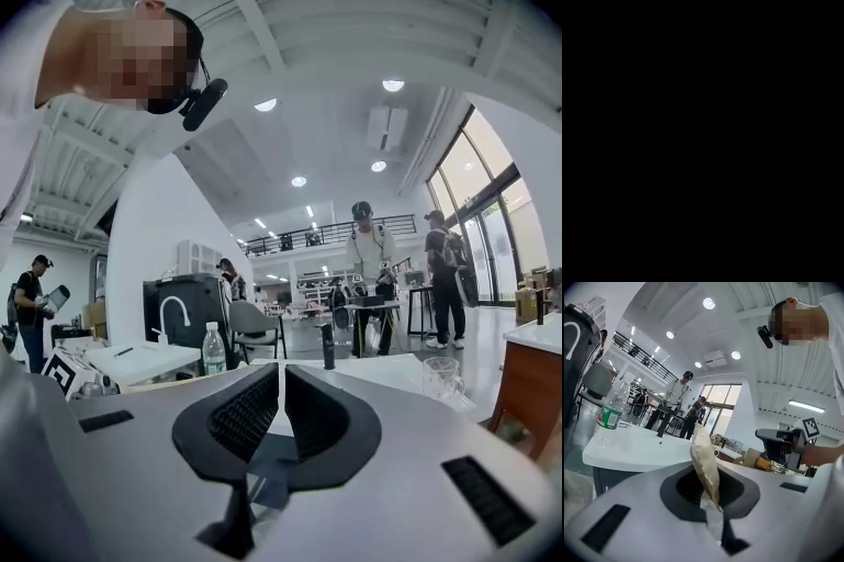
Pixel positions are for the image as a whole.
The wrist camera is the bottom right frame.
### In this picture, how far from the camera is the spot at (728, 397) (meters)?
~5.166 meters

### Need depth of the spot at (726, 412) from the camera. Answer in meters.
~4.882 meters

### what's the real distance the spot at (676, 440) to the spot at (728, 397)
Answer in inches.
~203.5 inches

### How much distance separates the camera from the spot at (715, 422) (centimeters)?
~501.8 centimeters

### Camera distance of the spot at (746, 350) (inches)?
~48.7 inches

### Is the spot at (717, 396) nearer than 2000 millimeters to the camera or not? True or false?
false

